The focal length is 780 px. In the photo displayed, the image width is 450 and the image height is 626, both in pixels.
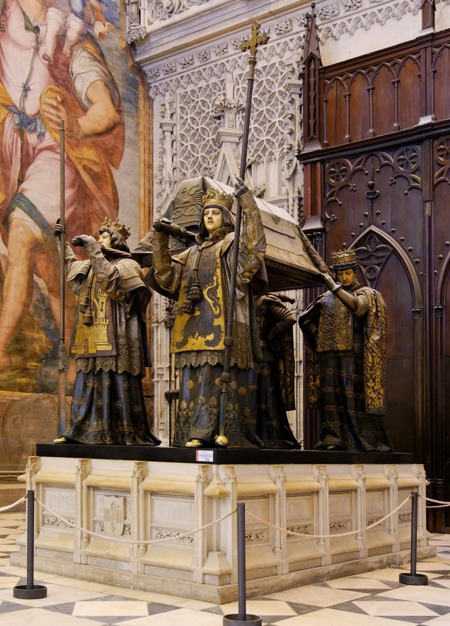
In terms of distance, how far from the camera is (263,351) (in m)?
7.50

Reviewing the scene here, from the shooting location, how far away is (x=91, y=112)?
42.6 feet

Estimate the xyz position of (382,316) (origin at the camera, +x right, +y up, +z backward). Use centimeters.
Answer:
(155, -4, -769)

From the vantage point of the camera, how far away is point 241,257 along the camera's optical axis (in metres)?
6.04

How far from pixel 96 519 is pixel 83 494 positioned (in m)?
0.21

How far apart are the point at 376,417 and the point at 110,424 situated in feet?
8.91

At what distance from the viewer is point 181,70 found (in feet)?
44.4

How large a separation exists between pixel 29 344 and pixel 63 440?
16.6ft

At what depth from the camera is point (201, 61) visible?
13.3 m

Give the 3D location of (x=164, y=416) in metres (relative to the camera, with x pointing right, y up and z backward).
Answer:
(-1.01, -1.72, -12.91)

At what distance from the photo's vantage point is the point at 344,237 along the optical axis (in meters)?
10.6

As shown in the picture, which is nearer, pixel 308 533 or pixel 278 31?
pixel 308 533

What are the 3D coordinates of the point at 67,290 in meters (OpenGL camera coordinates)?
(-2.48, 0.35, -12.25)

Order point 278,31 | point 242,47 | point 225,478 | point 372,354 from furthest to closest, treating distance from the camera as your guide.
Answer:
1. point 278,31
2. point 372,354
3. point 242,47
4. point 225,478

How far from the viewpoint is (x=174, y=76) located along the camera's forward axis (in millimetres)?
13633

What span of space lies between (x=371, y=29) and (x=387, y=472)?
22.7 feet

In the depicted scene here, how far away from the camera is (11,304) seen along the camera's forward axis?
37.2 feet

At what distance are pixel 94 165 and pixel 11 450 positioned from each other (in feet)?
15.9

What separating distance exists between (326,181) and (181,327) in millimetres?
5355

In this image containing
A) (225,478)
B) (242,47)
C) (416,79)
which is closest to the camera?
(225,478)

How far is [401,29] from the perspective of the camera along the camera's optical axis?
35.8ft

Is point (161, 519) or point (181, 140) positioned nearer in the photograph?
point (161, 519)

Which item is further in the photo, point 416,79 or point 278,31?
point 278,31
